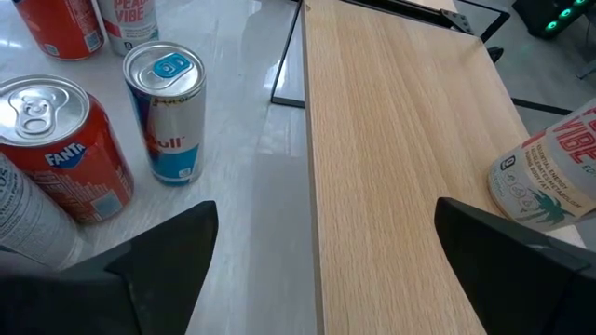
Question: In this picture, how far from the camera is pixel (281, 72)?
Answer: 0.425 m.

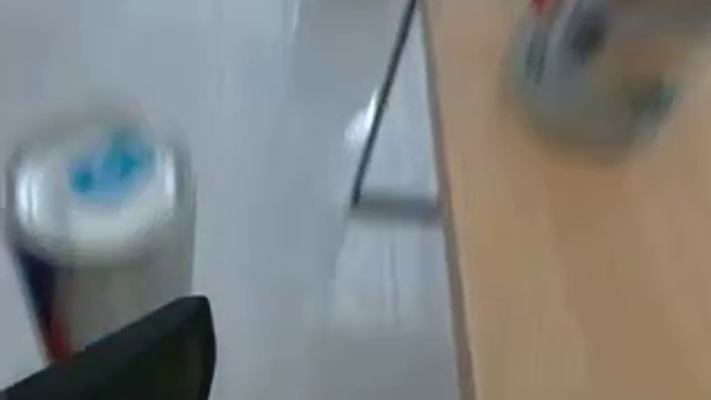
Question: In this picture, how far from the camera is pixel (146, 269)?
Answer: 0.207 m.

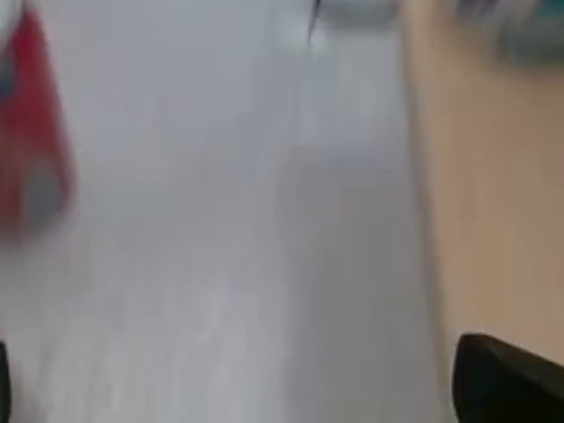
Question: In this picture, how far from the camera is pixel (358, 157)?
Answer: 0.401 m.

